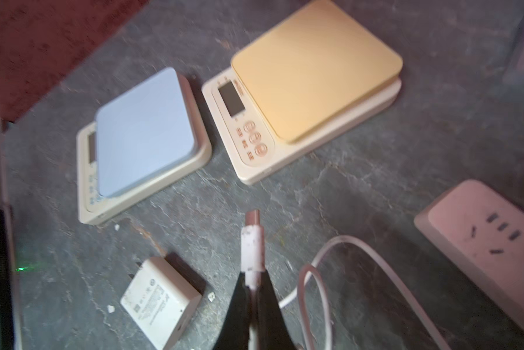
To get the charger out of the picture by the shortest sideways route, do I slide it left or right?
left
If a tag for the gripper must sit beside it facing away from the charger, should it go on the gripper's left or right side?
right
